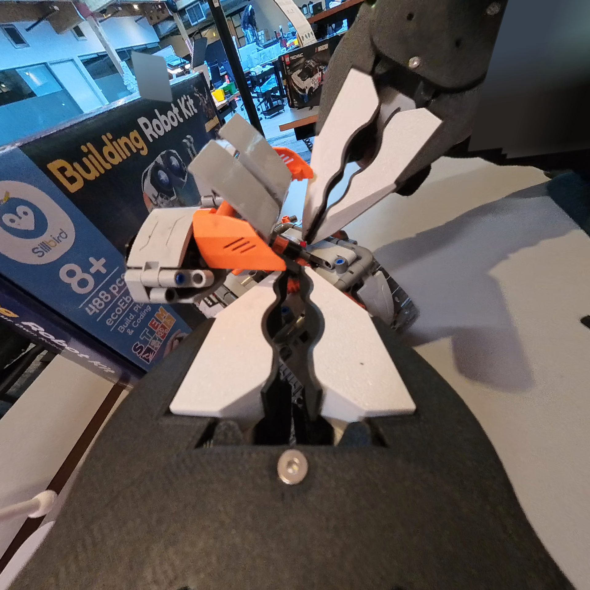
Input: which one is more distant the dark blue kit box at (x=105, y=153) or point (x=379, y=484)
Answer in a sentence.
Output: Seen from the camera, of the dark blue kit box at (x=105, y=153) and point (x=379, y=484) the further one is the dark blue kit box at (x=105, y=153).
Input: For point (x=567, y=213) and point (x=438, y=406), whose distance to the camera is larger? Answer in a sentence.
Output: Of the two, point (x=567, y=213) and point (x=438, y=406), the farther is point (x=567, y=213).
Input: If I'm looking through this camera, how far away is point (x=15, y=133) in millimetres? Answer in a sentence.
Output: In camera coordinates, point (x=15, y=133) has a depth of 4380 millimetres.
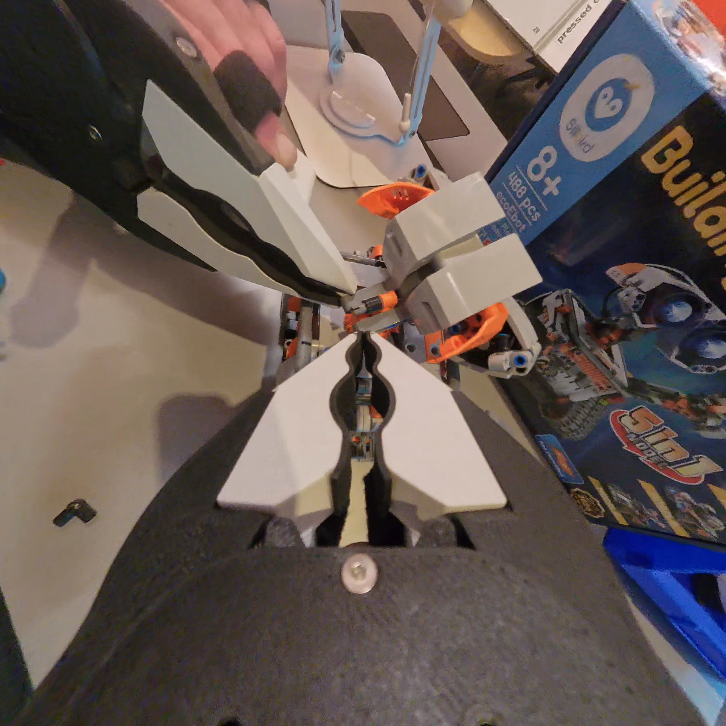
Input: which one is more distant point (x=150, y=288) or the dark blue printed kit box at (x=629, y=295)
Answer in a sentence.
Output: Seen from the camera, of point (x=150, y=288) and the dark blue printed kit box at (x=629, y=295) the further one is point (x=150, y=288).
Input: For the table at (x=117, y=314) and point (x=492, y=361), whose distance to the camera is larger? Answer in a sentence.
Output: Of the two, the table at (x=117, y=314) and point (x=492, y=361), the farther is the table at (x=117, y=314).
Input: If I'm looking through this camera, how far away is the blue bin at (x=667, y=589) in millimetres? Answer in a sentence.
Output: In camera coordinates, the blue bin at (x=667, y=589) has a depth of 252 millimetres.
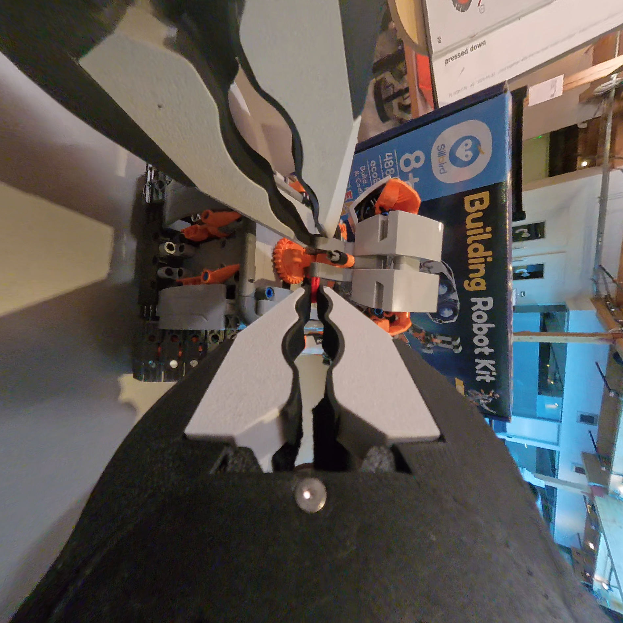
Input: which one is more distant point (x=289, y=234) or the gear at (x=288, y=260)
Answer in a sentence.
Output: Seen from the camera, of point (x=289, y=234) and the gear at (x=288, y=260) the further one is the gear at (x=288, y=260).
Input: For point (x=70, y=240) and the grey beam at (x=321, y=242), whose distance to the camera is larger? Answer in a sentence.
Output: Of the two, point (x=70, y=240) and the grey beam at (x=321, y=242), the farther is point (x=70, y=240).
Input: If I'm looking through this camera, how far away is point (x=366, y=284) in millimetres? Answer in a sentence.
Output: In camera coordinates, point (x=366, y=284) has a depth of 148 millimetres.
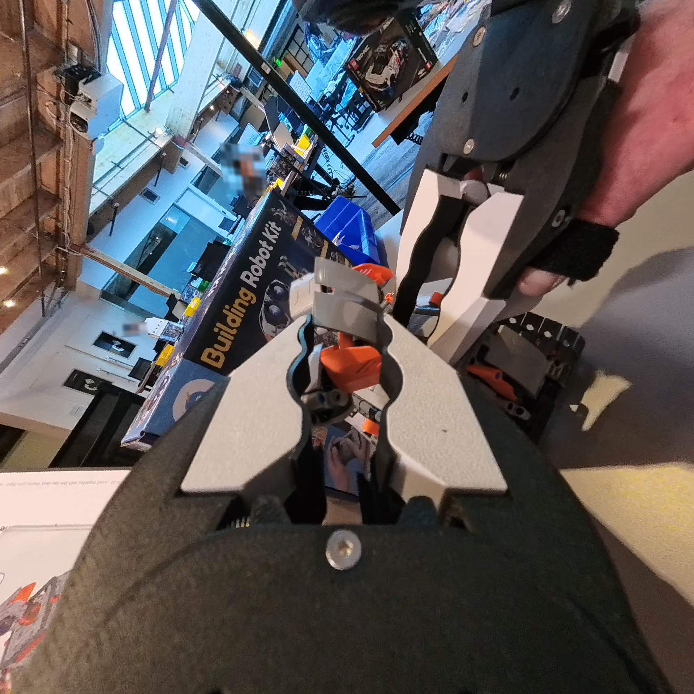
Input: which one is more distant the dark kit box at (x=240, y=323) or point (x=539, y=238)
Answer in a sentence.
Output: Seen from the camera, of the dark kit box at (x=240, y=323) and point (x=539, y=238) the further one is the dark kit box at (x=240, y=323).
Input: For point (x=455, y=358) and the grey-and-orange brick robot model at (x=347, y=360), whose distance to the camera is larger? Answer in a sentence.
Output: Of the two, point (x=455, y=358) and the grey-and-orange brick robot model at (x=347, y=360), the farther is point (x=455, y=358).
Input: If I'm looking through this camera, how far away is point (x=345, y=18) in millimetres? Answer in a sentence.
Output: In camera coordinates, point (x=345, y=18) has a depth of 90 millimetres.
